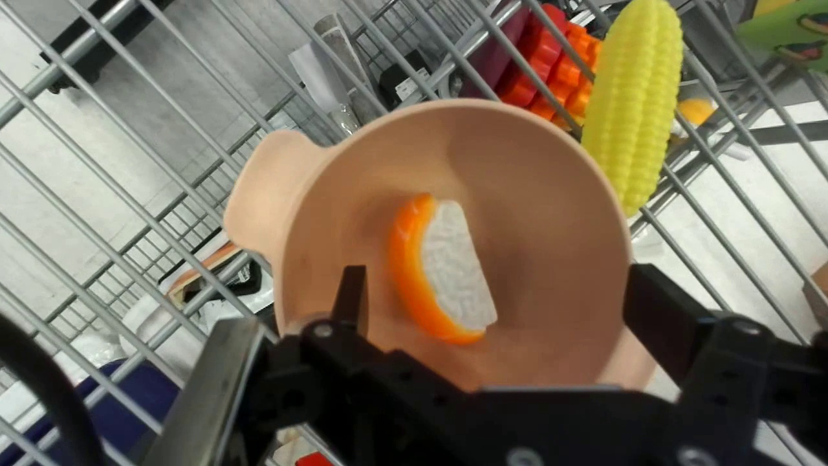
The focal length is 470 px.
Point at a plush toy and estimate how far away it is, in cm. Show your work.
Position in the image: (443, 278)
Edges: (413, 202), (460, 344)
Apparent size = √((460 - 413)² + (344 - 202)²) = 150 px
Physical size ≈ 6.1 cm
Depth = focal length × physical size / apparent size = 470 × 6.1 / 150 = 19.1 cm
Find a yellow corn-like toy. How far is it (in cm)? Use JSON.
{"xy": [634, 96], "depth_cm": 18.8}
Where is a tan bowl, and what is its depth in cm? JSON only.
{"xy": [550, 188], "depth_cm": 18.0}
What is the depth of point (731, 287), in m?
1.03
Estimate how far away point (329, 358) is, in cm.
10.4
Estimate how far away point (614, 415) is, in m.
0.09
